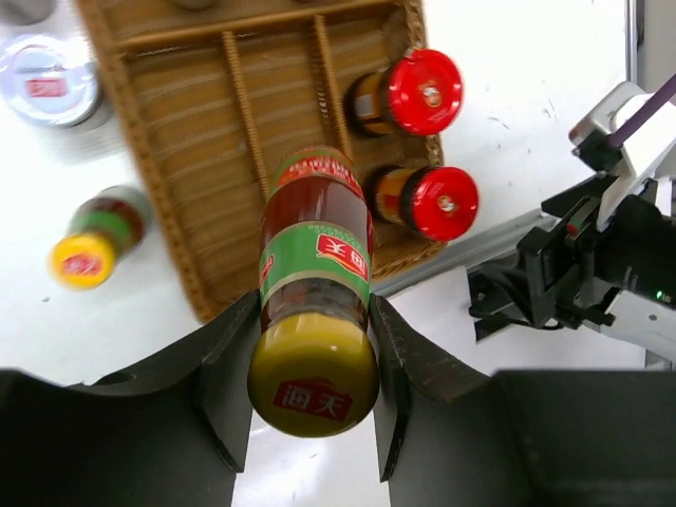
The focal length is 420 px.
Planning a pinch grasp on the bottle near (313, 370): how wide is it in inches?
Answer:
1.3 inches.
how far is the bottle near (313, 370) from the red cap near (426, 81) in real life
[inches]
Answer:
11.7 inches.
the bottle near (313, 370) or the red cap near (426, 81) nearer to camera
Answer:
The bottle.
